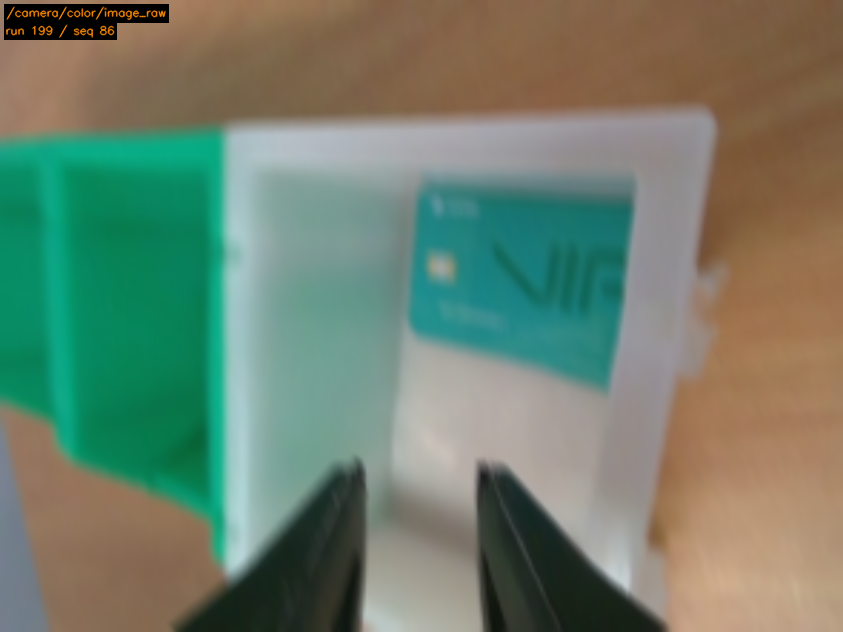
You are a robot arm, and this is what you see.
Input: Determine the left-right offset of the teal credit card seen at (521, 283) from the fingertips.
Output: right 3.3 cm
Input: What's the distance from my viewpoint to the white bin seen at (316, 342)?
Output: approx. 17.0 cm
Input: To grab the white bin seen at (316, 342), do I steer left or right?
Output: left
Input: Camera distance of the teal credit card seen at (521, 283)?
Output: approx. 17.2 cm
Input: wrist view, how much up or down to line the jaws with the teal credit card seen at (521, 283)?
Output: up 0.6 cm
